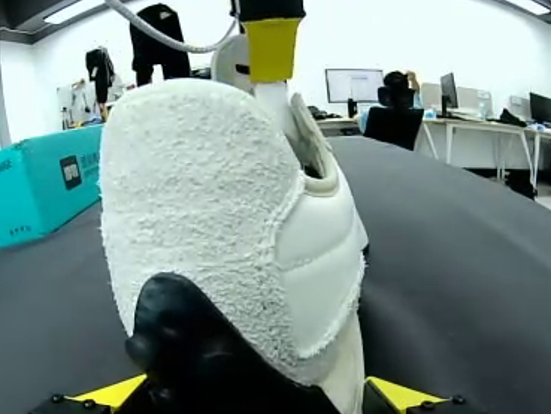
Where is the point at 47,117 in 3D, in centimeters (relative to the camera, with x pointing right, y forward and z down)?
(-271.1, 300.4, -123.5)

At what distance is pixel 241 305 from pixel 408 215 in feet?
0.85

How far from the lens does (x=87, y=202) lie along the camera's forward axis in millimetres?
523

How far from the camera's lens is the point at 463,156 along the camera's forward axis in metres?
3.33

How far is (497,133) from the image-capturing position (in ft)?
10.59

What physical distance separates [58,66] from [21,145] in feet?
12.18

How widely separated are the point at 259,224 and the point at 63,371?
5.88 inches

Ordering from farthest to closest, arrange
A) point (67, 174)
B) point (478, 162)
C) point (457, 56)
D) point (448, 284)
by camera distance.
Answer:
point (478, 162), point (457, 56), point (67, 174), point (448, 284)

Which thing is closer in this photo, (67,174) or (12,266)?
(12,266)

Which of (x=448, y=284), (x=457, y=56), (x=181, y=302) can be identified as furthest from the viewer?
(x=457, y=56)

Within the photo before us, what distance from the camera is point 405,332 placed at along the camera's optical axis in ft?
0.46

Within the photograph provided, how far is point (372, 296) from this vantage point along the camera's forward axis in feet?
0.57

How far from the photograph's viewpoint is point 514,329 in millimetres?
125

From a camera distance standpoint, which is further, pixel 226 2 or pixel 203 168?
pixel 226 2

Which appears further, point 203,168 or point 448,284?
point 448,284

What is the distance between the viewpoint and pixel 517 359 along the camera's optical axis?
106mm

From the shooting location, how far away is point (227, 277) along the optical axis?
7.5cm

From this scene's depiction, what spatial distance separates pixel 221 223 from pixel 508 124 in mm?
3888

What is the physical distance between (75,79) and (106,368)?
12.834 feet

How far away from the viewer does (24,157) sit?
34.9 cm

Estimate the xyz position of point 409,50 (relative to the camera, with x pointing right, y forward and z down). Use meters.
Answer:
(1.477, 2.984, -1.801)

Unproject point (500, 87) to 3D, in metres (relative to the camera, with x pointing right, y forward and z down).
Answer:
(2.878, 3.108, -1.693)

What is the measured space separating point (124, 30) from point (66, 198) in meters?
3.35
